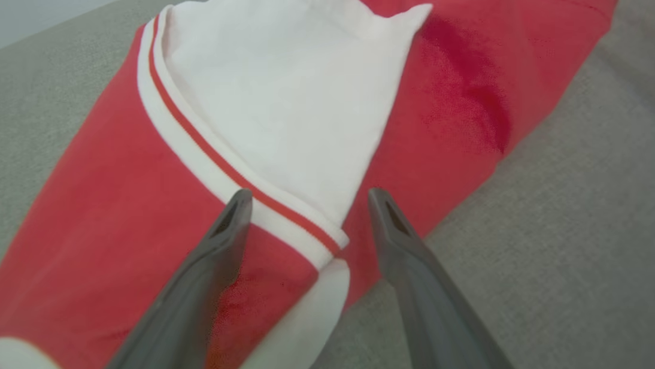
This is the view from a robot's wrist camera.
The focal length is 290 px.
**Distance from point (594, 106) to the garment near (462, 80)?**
3.3 in

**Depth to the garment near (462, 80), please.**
5.6 in

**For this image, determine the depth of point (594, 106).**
6.3 in

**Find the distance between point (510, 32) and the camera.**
5.4 in

